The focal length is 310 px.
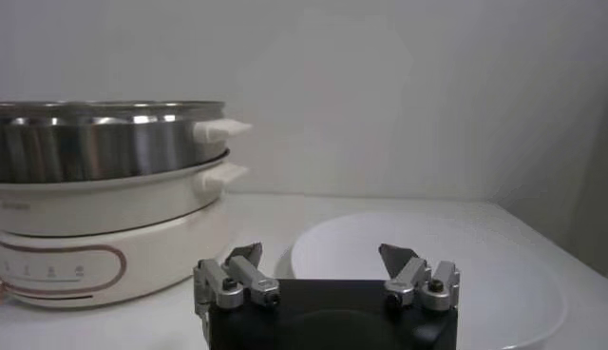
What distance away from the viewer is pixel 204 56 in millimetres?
688

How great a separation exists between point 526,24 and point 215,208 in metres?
0.68

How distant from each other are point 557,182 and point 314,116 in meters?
0.55

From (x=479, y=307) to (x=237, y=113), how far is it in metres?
0.58

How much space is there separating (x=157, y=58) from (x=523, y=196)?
2.894 ft

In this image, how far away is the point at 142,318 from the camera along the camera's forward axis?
0.34 metres

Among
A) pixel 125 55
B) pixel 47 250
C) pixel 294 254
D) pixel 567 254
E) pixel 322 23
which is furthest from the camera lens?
pixel 125 55

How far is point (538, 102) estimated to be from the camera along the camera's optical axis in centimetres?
63.7

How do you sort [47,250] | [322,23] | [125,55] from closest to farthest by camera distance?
[47,250] < [322,23] < [125,55]

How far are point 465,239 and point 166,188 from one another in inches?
17.13

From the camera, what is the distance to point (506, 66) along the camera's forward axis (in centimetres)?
62.5

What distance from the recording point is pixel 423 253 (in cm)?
46.6

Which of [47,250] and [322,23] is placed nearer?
[47,250]

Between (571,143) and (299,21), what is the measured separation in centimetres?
62.8

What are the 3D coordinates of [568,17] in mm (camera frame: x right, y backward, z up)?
(500, -592, 304)

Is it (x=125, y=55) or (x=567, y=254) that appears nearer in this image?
(x=567, y=254)

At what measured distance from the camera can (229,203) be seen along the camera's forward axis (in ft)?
2.25

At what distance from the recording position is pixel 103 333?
1.031ft

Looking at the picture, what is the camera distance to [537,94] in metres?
0.63

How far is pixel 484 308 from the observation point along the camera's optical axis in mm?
341

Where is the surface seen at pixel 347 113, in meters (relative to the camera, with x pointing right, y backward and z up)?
(0.087, -0.683, 0.137)

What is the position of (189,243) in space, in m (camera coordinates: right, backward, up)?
(-0.145, -0.381, -0.083)

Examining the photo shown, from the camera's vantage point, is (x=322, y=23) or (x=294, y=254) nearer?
(x=294, y=254)
